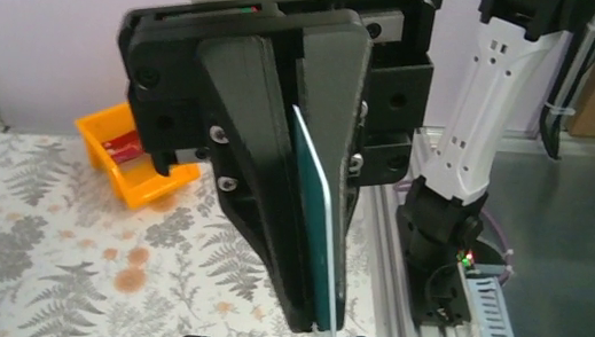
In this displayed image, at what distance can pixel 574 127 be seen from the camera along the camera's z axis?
0.90 metres

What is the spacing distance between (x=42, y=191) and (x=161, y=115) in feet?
2.22

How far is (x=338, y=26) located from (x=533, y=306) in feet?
2.01

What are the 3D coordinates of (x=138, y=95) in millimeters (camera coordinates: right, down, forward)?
(-51, -23, 156)

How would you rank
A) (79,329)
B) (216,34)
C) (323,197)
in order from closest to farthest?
(323,197) < (216,34) < (79,329)

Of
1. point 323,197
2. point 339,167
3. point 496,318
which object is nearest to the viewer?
point 323,197

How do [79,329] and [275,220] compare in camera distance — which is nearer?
[275,220]

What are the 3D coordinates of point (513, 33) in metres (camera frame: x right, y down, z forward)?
(0.194, -0.122, 0.465)

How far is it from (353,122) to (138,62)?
0.222 ft

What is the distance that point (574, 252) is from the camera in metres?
0.71

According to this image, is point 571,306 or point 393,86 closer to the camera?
point 393,86

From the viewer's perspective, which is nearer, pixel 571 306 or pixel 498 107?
pixel 498 107

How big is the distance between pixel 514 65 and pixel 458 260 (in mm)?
272

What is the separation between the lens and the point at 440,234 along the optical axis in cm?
58.6

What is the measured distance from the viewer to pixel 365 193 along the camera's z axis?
2.585ft

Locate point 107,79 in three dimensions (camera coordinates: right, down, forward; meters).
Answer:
(-0.339, -0.157, 0.865)

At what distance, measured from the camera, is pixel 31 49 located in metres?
0.83

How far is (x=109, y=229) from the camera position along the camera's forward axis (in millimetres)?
697

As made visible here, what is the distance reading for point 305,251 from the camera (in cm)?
11.2

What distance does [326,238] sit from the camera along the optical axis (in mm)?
100

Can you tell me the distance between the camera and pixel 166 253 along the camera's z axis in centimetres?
67.2

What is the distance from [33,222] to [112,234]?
12.2 cm

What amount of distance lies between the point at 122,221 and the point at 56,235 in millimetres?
92
